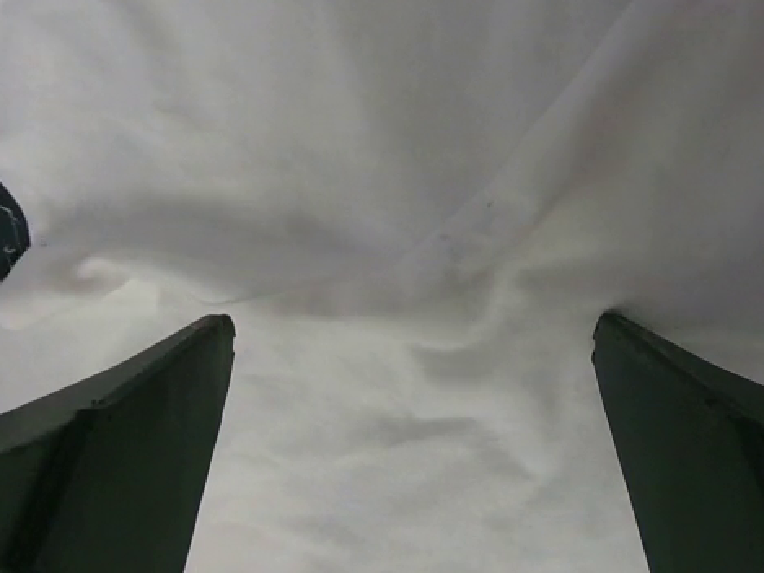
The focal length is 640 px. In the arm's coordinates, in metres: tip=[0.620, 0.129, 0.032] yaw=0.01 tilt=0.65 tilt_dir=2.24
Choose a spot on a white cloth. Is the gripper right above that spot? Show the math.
White cloth: at (404, 108)
Spot straight below the gripper: (446, 293)
Gap right in the image ≈ -0.010 m
Gap up in the image ≈ 0.048 m
Image right, in the arm's axes = (cos(yaw), sin(yaw)) = (cos(0.01), sin(0.01)) = (1.000, 0.010)
Image up, in the arm's axes = (-sin(yaw), cos(yaw)) = (-0.010, 1.000)
Move = gap right × image right + gap up × image up = -0.010 × (1.000, 0.010) + 0.048 × (-0.010, 1.000) = (-0.010, 0.048) m
New position = tip + move = (0.620, 0.129) + (-0.010, 0.048) = (0.610, 0.177) m
Distance to move = √((-0.010)² + 0.048²) = 0.049 m
Lined up (within 0.02 m)? 0.049 ≥ 0.02, so no
